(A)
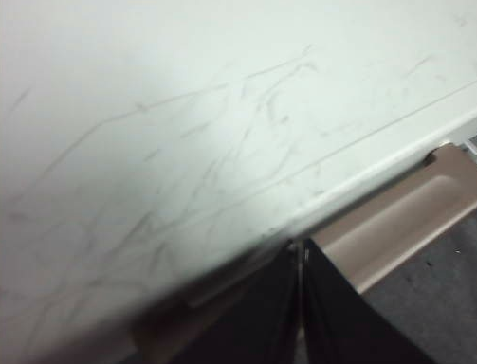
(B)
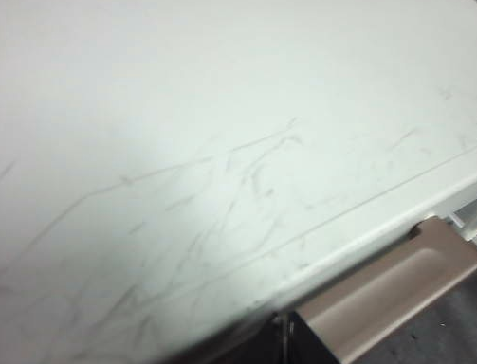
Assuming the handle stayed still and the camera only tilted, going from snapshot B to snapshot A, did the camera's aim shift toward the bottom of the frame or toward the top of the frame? Toward the bottom of the frame
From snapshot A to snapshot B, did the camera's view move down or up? Up
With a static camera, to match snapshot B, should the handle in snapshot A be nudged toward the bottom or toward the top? Toward the bottom
